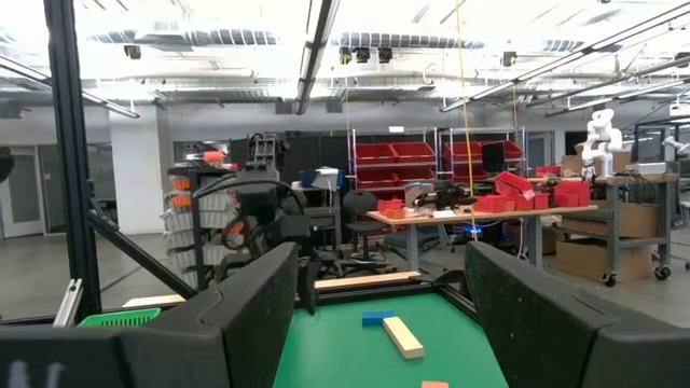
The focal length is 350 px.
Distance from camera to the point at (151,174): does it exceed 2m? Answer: Yep
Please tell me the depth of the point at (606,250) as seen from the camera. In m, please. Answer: 3.00
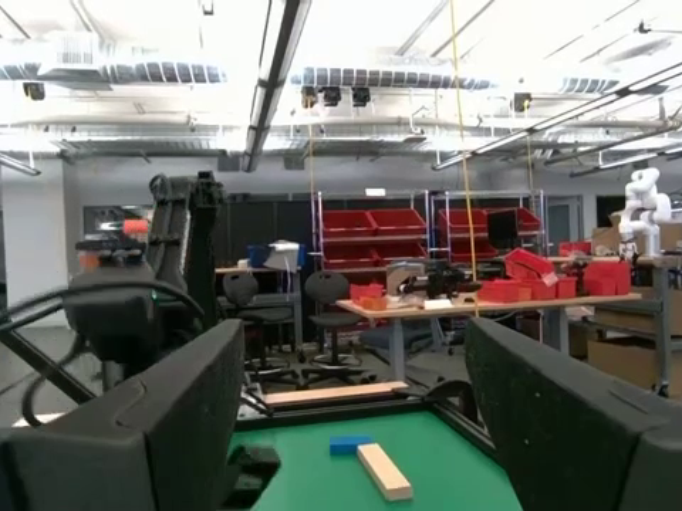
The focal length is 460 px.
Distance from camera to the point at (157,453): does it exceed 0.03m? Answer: Yep
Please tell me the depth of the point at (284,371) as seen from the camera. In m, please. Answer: 3.44
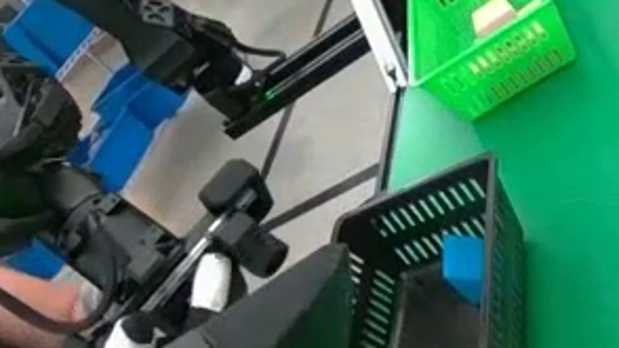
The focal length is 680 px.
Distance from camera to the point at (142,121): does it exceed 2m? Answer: Yep
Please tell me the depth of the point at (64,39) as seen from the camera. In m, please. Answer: 3.33
